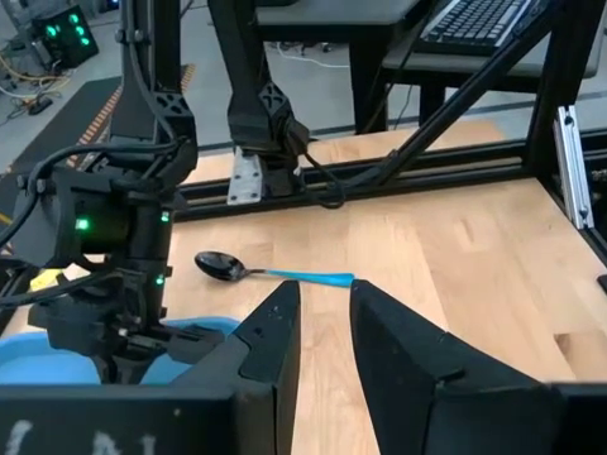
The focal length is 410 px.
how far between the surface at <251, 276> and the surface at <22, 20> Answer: 494cm
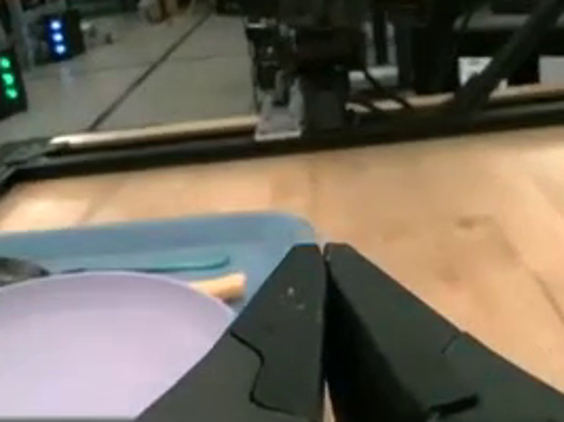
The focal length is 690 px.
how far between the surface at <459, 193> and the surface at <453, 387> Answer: 56cm
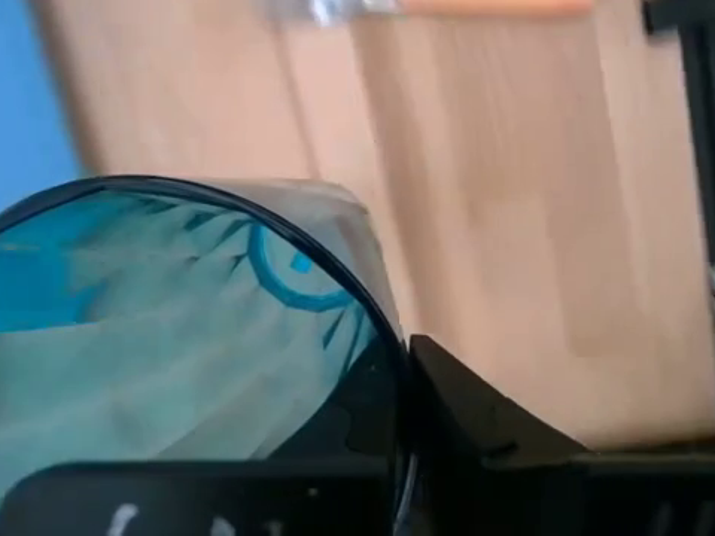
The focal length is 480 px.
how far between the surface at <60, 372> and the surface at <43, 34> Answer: 31cm
